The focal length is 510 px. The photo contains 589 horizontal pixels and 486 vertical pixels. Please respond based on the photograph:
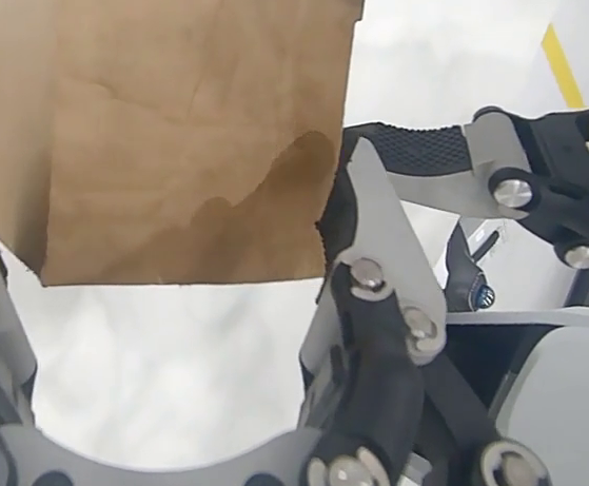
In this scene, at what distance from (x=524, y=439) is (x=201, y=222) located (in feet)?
1.52

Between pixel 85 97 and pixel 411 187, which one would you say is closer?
pixel 85 97

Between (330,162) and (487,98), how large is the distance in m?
0.32

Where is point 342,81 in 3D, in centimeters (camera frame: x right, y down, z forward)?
(1.3, -4.0, 12.9)

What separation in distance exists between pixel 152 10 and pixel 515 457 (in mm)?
101

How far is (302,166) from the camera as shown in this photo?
0.424 feet

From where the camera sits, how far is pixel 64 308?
0.660ft

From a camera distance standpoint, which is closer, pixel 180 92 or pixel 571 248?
pixel 180 92

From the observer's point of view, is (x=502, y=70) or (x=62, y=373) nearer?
(x=62, y=373)

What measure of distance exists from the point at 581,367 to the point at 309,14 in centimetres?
47.6

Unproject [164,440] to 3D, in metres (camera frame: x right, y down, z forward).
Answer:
(-0.063, 0.097, 0.260)

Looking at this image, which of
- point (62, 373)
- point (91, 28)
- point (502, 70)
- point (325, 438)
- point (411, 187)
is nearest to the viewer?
point (325, 438)

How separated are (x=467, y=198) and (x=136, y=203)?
11.3 cm

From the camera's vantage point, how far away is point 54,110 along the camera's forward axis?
0.10m

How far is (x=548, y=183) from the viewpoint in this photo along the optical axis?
0.17 m

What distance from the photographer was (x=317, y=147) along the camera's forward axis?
130 mm

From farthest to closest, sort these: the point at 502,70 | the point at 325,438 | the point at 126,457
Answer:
the point at 502,70 > the point at 126,457 > the point at 325,438

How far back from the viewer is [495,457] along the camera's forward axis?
88 mm

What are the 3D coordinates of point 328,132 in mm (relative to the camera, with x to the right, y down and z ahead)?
(9, -28, 130)

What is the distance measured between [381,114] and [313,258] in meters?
0.20

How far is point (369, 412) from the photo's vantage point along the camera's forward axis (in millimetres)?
77

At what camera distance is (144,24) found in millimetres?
99

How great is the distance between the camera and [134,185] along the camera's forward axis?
0.11m
